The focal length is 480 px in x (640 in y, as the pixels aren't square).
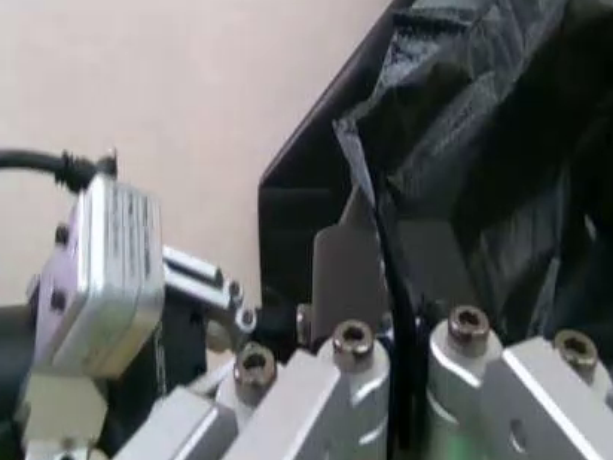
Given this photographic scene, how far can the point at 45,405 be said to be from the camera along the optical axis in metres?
0.188

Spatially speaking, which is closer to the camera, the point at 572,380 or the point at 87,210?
the point at 572,380

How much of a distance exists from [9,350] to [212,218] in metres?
0.239

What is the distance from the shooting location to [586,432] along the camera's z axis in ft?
0.198

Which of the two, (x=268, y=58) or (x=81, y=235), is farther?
(x=268, y=58)

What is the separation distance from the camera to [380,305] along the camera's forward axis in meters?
0.095

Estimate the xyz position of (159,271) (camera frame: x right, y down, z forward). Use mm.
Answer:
(-53, 11, 178)

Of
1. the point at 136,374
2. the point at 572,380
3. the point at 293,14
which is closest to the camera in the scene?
the point at 572,380

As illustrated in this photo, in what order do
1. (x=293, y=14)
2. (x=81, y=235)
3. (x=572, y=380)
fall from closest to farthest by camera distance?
(x=572, y=380)
(x=81, y=235)
(x=293, y=14)

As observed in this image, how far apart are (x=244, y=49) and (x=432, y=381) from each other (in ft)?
1.102

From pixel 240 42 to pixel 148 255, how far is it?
0.241 m

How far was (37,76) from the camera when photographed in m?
0.460

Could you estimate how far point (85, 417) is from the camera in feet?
0.642

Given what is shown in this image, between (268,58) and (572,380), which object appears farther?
(268,58)

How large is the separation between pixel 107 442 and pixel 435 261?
162 millimetres

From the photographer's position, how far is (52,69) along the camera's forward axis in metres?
0.452

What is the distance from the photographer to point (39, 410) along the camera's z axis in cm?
18.8

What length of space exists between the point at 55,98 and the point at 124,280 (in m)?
0.357

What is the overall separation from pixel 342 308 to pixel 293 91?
0.299 meters

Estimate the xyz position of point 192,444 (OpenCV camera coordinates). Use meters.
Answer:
(-0.016, 0.023, 0.071)

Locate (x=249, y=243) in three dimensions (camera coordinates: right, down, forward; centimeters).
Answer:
(-4.9, 0.8, 42.0)

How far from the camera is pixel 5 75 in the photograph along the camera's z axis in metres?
0.472

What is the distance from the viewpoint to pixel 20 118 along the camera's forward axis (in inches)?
18.79
